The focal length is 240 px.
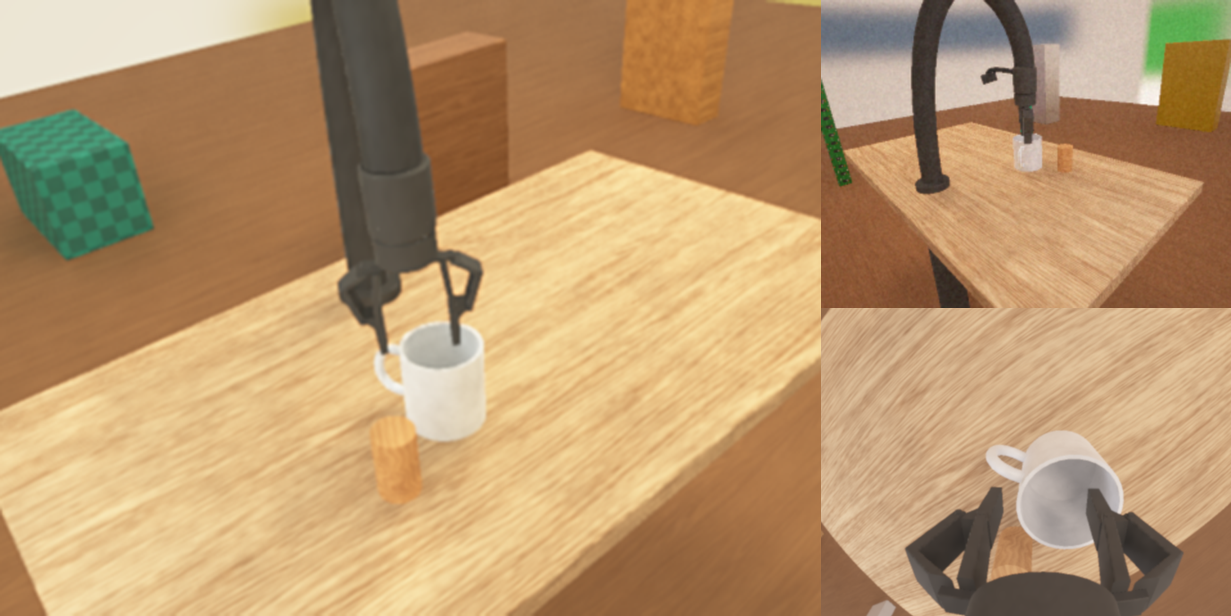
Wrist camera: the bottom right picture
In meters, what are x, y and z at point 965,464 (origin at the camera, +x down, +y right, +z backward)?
(0.003, -0.071, -0.279)

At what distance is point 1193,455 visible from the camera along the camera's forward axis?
26.3 cm

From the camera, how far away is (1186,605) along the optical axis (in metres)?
1.208

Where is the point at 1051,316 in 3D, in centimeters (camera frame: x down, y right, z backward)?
(-15.3, 2.5, -22.2)

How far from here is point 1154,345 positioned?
0.224m

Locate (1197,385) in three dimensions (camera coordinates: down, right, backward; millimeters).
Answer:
(-92, 211, -234)

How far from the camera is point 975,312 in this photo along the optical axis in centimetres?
22.4

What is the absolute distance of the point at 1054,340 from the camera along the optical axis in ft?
0.756

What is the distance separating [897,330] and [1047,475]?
251 millimetres

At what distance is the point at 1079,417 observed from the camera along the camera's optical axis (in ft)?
0.839

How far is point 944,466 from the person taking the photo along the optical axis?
281 millimetres

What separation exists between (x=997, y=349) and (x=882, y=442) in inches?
7.36

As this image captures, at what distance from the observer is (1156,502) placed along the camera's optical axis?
0.286 metres

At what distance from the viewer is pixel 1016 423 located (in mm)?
261

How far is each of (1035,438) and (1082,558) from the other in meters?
0.184
